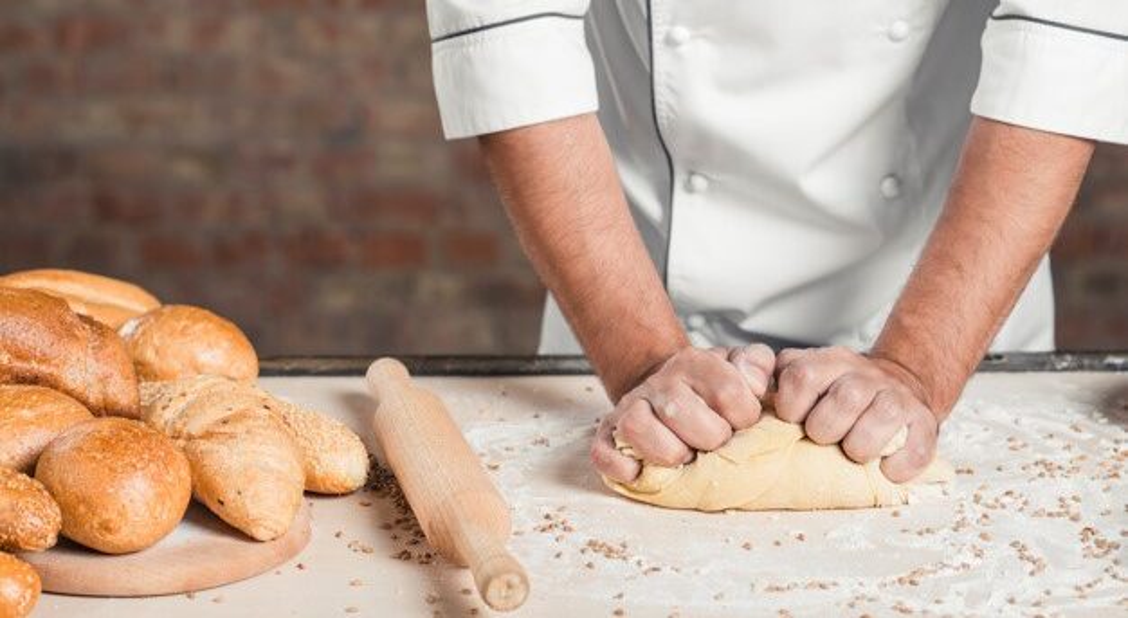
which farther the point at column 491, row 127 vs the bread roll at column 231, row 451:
point at column 491, row 127
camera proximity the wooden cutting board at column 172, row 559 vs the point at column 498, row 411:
wooden cutting board at column 172, row 559
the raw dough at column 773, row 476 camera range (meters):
1.78
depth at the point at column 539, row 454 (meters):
1.91
